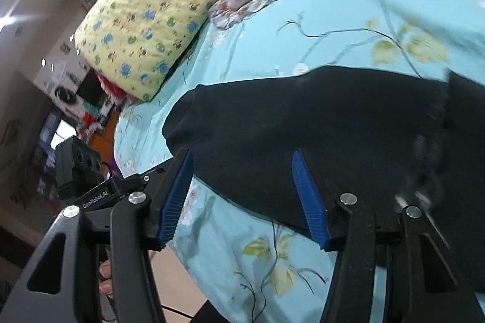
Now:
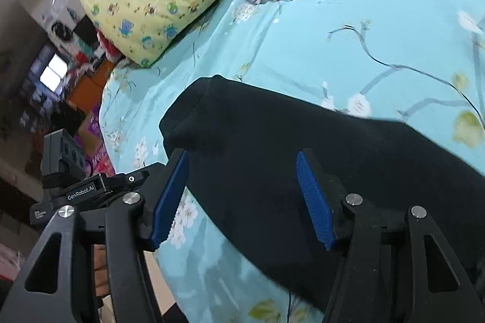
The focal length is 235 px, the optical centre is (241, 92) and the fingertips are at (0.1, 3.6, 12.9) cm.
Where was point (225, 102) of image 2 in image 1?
[208, 101]
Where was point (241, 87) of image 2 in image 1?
[217, 86]
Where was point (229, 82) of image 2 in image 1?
[209, 86]
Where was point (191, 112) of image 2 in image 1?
[184, 116]
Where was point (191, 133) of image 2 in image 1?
[186, 131]
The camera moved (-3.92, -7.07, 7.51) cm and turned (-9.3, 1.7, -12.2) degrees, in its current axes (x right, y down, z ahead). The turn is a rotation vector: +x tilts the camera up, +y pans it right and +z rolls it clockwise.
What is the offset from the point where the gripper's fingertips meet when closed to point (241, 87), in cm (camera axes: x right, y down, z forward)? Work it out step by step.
Same point in image 1: (217, 86)
Lens distortion: small
With the camera's turn undone = (217, 86) rotated by (9.3, -1.7, 12.2) degrees = (215, 42)
Disparity in y = 42 - 87 = -45 px
Pixels from centre = 42 - 92 = -50 px
Depth = (focal length * move down - pixels from centre * move ahead) / disparity = (235 * (-7.07) - (-50) * 7.51) / (-45) = (-1661.45 - (-375.5)) / (-45) = -1285.95 / (-45) = 28.6 cm
Right of the camera = (x - centre x) * depth / focal length = (241 - 241) * 28.6 / 235 = 0.0 cm
Down from the camera = (y - centre y) * depth / focal length = (87 - 92) * 28.6 / 235 = -0.6 cm
From the fingertips = (right, down, depth) - fingertips = (0.0, -0.6, 28.6) - (0.1, 3.6, 12.9) = (-0.1, -4.2, 15.7) cm
Between the fingers? no
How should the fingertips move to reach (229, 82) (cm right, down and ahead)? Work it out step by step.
Same point in image 1: (209, 86)
Lens distortion: small
With the camera's turn undone = (209, 86) rotated by (9.3, -1.7, 12.2) degrees = (207, 40)
Disparity in y = 40 - 82 = -42 px
Pixels from centre = 40 - 92 = -52 px
Depth = (focal length * move down - pixels from centre * move ahead) / disparity = (235 * (-7.07) - (-52) * 7.51) / (-42) = (-1661.45 - (-390.52)) / (-42) = -1270.93 / (-42) = 30.3 cm
Right of the camera = (x - centre x) * depth / focal length = (229 - 241) * 30.3 / 235 = -1.5 cm
Down from the camera = (y - centre y) * depth / focal length = (82 - 92) * 30.3 / 235 = -1.3 cm
From the fingertips = (right, down, depth) - fingertips = (-1.5, -1.3, 30.3) - (0.1, 3.6, 12.9) = (-1.6, -4.9, 17.4) cm
Between the fingers? no
